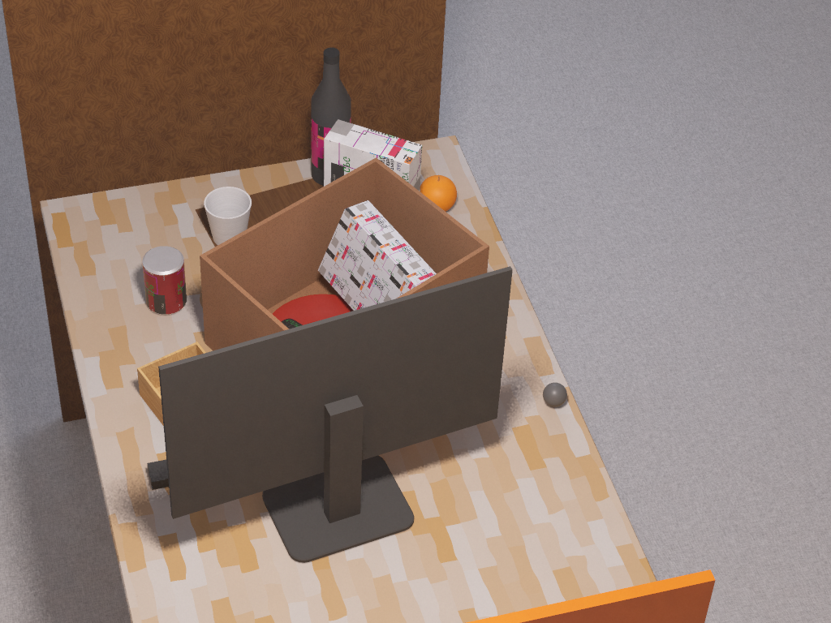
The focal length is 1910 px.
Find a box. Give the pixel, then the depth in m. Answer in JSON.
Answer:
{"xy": [371, 259], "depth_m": 3.353}

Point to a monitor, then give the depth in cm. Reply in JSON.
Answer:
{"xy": [333, 411], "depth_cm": 295.3}

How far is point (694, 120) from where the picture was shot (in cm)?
516.6

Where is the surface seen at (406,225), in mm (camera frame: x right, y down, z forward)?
(-17, -157, 3475)

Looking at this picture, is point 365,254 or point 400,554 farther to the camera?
point 365,254

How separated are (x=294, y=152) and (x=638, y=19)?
6.011 feet

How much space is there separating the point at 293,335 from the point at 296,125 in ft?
3.800

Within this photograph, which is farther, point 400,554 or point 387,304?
point 400,554

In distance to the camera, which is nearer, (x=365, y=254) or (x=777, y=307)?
(x=365, y=254)

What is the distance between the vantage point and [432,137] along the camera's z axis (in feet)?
13.225

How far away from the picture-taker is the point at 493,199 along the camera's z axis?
4.914 m

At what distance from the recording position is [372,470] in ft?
10.569

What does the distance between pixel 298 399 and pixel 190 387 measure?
0.196m

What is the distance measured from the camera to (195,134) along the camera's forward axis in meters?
3.844

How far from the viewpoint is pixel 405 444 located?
3121 mm

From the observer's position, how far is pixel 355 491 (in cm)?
310.9

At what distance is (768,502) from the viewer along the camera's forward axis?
4.254 meters

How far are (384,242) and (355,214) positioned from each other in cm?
7.4

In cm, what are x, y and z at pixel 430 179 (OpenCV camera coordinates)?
(2.9, -25.3, 365.4)
